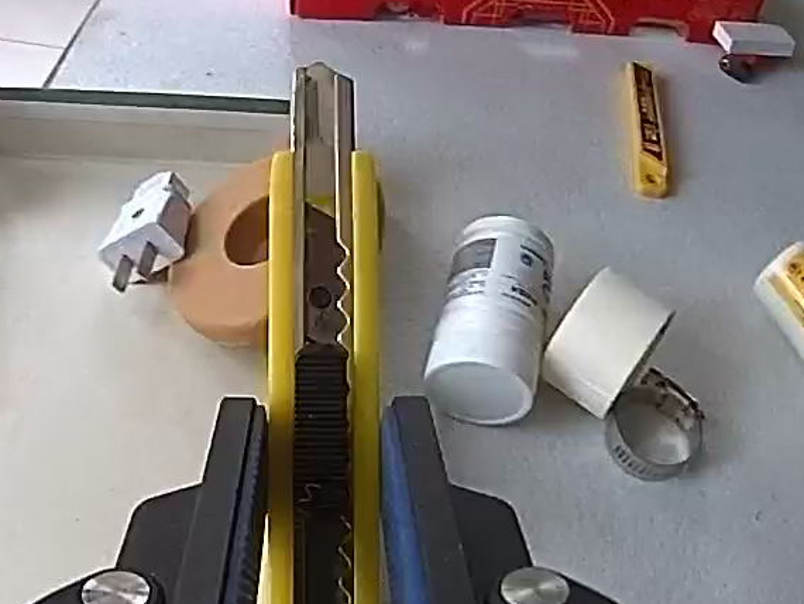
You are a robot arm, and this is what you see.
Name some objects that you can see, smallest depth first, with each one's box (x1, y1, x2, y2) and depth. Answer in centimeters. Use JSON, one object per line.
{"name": "white plastic bottle", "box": [423, 216, 554, 425], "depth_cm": 27.6}
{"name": "roll of tape", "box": [543, 268, 673, 418], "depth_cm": 27.7}
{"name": "roll of tape", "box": [168, 158, 271, 347], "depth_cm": 29.7}
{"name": "roll of tape", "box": [604, 368, 705, 480], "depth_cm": 29.9}
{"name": "yellow box cutter", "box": [622, 61, 671, 198], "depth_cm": 39.8}

